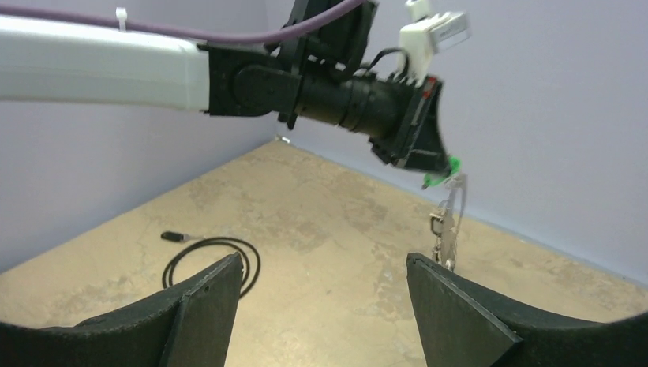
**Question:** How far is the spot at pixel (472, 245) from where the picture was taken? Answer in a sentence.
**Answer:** It's roughly 65.2 cm from the lens.

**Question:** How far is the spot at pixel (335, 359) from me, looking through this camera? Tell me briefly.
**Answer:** Roughly 46.7 cm.

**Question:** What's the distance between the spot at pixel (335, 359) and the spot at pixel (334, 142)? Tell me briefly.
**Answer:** Somewhere around 57.4 cm.

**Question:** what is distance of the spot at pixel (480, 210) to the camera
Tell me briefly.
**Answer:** Roughly 73.1 cm from the viewpoint.

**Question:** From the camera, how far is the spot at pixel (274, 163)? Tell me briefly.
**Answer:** 91.4 cm.

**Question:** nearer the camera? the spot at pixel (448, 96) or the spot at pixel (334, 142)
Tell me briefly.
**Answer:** The spot at pixel (448, 96), I think.

